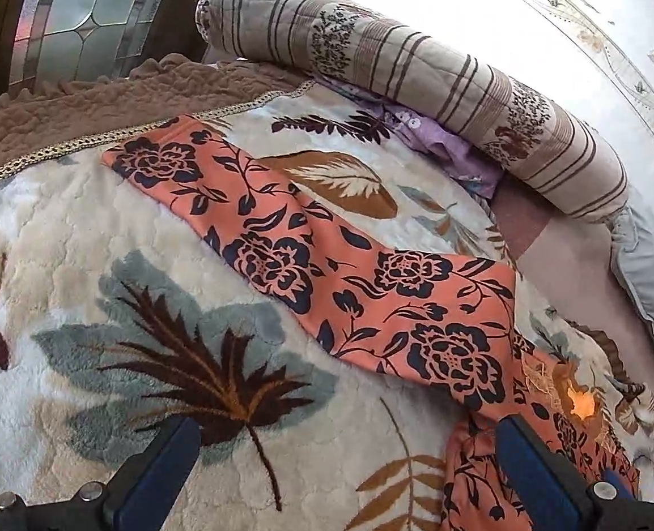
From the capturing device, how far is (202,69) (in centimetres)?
36.9

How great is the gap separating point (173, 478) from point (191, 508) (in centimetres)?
5.5

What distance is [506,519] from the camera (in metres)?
0.167

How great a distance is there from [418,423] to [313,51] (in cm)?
49.3

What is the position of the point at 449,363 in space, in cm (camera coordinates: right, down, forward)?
(7.5, 5.8, 19.6)

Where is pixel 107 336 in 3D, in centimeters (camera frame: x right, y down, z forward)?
(-10.8, 3.1, 14.3)

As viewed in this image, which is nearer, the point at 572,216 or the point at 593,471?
the point at 593,471

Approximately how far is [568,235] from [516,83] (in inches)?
12.33

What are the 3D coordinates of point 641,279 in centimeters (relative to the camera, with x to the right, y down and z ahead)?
(58.0, -0.2, 44.9)

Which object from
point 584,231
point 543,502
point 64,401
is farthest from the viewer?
point 584,231

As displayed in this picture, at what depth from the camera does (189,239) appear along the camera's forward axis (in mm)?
219

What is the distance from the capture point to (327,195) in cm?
35.3

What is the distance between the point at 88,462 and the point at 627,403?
86.2 centimetres

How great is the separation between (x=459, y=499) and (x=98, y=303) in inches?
9.63

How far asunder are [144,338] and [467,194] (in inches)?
20.48

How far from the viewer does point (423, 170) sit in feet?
1.687

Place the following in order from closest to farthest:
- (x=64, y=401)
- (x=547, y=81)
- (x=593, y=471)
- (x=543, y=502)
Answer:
(x=543, y=502) < (x=64, y=401) < (x=593, y=471) < (x=547, y=81)

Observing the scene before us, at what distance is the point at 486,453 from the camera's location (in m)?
0.195

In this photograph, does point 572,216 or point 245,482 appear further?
point 572,216

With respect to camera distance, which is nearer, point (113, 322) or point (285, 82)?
point (113, 322)

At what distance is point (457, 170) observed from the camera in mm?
517

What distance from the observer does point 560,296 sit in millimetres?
566

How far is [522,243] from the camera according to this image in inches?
22.43
